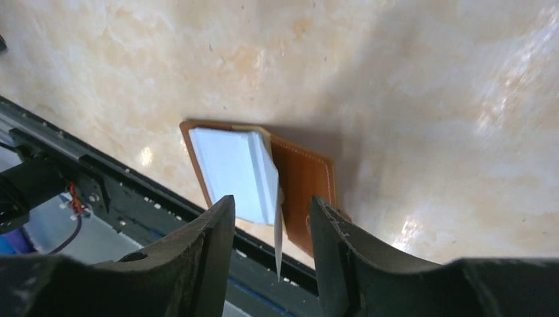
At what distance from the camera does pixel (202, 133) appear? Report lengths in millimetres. 242 mm, roughly.
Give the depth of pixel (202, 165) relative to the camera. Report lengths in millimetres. Depth: 262 mm.
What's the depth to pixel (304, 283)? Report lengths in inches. Estimated at 12.1 in.
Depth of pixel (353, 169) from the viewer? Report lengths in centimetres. About 20.4 cm from the camera.
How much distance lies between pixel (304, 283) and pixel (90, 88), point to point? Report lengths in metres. It comes to 0.311 m.
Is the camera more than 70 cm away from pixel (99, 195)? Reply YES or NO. NO
